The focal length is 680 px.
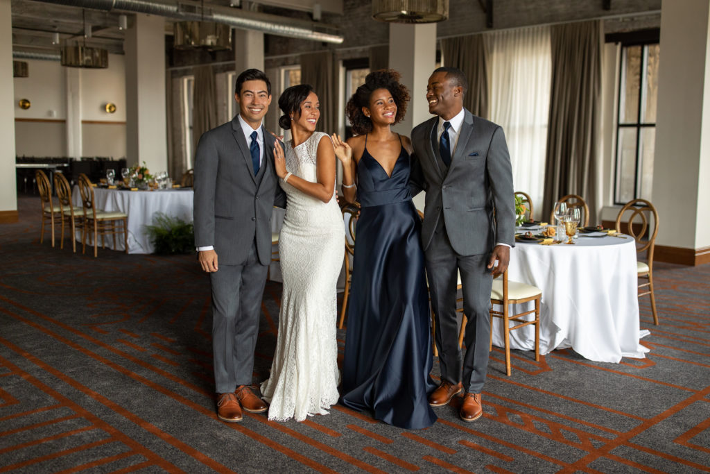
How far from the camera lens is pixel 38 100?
822 inches

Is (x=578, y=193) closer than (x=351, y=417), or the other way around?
(x=351, y=417)

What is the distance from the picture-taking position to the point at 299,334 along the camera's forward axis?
3525 mm

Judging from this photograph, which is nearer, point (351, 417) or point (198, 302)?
point (351, 417)

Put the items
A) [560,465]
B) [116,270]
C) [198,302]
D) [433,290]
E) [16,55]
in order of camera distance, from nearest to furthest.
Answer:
[560,465] → [433,290] → [198,302] → [116,270] → [16,55]

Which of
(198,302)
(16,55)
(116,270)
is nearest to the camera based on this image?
(198,302)

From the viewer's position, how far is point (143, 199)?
30.0 feet

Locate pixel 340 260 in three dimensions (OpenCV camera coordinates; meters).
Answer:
(-0.08, 0.13, 3.67)

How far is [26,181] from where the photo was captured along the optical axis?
19.3m

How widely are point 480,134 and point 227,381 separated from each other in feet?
6.02

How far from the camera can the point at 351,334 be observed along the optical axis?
3730 millimetres

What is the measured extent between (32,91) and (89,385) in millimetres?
19350

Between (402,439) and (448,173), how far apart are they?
1339mm

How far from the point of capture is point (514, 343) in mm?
4863

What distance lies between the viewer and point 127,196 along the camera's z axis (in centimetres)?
913

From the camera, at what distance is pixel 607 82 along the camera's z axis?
10.9 metres

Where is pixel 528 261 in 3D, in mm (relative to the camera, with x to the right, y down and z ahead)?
(1205, 168, 4750)

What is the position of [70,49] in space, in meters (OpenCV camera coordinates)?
(-5.58, -3.67, 13.41)

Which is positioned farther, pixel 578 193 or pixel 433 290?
pixel 578 193

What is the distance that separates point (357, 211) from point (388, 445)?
2223 mm

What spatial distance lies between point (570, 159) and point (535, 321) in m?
7.15

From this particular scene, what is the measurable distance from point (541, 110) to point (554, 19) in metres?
1.48

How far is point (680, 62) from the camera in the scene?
27.8 ft
